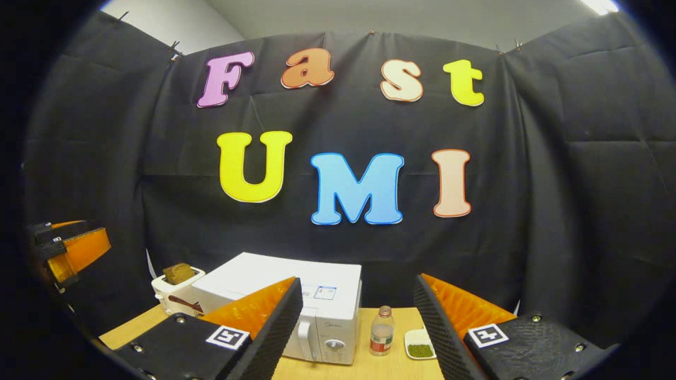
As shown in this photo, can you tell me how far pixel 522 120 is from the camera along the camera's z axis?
2.365 feet

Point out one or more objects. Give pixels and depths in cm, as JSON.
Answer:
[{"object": "small bottle", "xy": [382, 339], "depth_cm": 43.5}, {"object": "white microwave", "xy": [338, 305], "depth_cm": 42.6}]

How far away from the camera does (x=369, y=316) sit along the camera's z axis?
667mm

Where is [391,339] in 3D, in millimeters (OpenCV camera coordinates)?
(124, 432, 444)

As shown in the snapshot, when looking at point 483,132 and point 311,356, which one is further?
point 483,132

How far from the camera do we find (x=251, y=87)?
85.8 centimetres

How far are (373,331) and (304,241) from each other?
0.483 m

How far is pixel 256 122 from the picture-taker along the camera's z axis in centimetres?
85.4

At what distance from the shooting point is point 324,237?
0.843 m

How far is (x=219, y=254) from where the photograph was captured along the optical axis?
0.877m

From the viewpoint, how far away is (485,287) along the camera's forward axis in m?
0.755

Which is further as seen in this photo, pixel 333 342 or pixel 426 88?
pixel 426 88

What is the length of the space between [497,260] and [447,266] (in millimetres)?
248

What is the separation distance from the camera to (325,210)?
2.752 ft

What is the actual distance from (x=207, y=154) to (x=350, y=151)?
61.8 cm

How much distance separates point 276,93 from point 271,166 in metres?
0.353

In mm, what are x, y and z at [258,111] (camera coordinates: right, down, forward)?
(-338, -365, 853)
